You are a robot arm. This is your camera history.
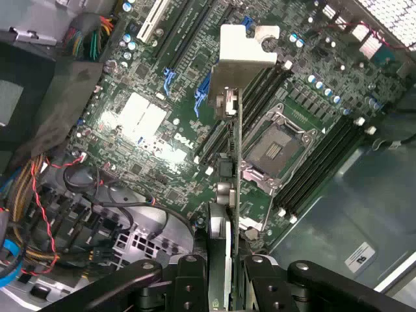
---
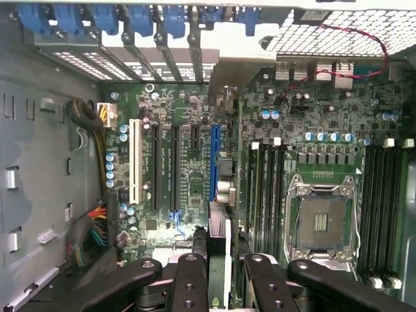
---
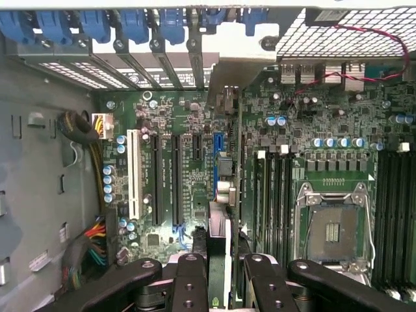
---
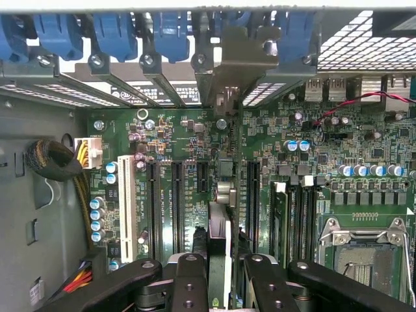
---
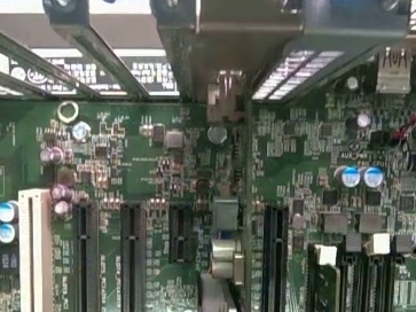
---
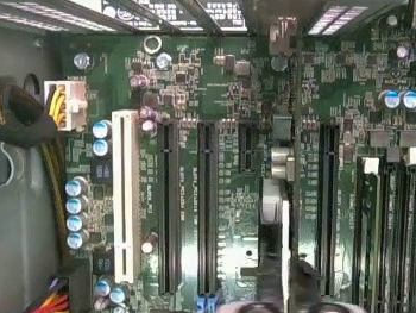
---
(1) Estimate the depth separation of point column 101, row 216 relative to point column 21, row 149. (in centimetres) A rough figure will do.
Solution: 4
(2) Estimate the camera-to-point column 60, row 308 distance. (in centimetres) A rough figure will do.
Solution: 23
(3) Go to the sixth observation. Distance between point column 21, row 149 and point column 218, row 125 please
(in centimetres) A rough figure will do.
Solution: 9
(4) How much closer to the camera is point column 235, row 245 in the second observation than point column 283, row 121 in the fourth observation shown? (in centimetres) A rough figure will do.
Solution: 8
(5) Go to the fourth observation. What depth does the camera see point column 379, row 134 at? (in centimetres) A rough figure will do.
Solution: 20
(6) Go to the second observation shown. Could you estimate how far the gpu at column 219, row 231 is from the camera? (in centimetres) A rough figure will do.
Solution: 13
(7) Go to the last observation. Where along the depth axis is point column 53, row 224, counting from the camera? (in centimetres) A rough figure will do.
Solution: 26
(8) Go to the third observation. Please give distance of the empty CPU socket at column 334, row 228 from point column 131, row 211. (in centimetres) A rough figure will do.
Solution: 20
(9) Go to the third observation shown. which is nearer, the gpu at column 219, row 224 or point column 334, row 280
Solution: point column 334, row 280
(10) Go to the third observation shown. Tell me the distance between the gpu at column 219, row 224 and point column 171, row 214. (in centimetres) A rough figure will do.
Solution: 13
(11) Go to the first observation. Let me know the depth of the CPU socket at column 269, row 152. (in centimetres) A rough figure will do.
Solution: 34
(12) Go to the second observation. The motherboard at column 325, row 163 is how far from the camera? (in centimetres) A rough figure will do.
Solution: 27
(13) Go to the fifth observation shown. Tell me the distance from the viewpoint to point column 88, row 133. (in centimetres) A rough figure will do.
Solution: 19
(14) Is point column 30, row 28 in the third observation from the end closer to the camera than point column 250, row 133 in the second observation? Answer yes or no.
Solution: yes
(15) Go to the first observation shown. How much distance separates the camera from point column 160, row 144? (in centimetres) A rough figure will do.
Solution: 34
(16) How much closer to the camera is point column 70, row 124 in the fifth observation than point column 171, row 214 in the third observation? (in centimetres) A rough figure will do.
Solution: 6
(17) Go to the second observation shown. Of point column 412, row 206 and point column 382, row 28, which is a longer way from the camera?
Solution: point column 412, row 206
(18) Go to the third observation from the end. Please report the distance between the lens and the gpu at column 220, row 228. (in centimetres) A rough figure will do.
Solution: 13
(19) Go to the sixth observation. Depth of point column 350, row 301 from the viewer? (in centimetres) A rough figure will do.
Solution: 24
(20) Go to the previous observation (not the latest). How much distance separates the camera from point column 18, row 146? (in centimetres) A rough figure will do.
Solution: 19
